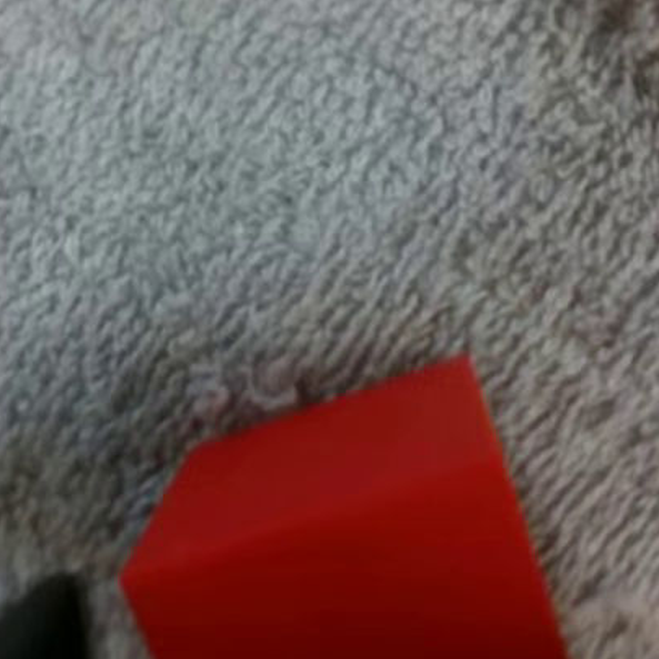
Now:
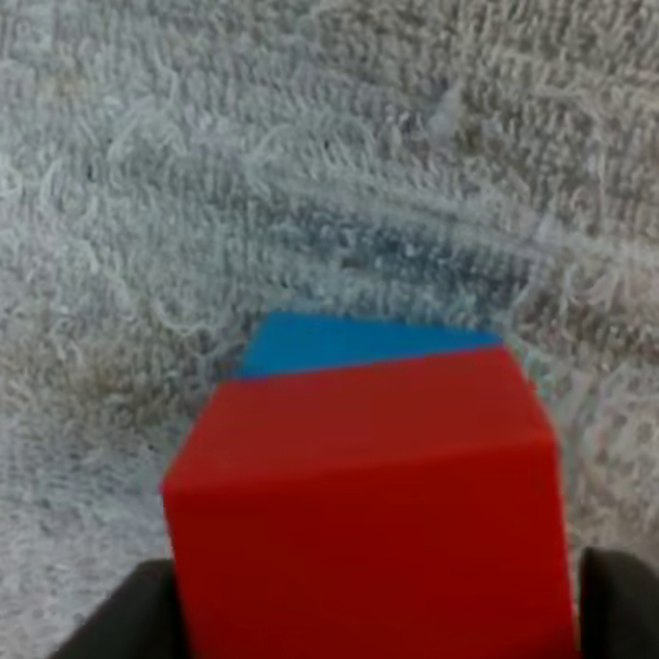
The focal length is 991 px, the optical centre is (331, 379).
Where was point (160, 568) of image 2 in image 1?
on the gripper
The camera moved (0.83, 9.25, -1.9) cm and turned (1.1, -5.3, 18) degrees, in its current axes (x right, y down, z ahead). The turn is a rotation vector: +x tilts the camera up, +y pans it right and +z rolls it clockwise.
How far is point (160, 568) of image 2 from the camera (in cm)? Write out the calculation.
Match in image 1: it moves with the camera, so can't triangulate
Depth by eye ≈ 11.2 cm
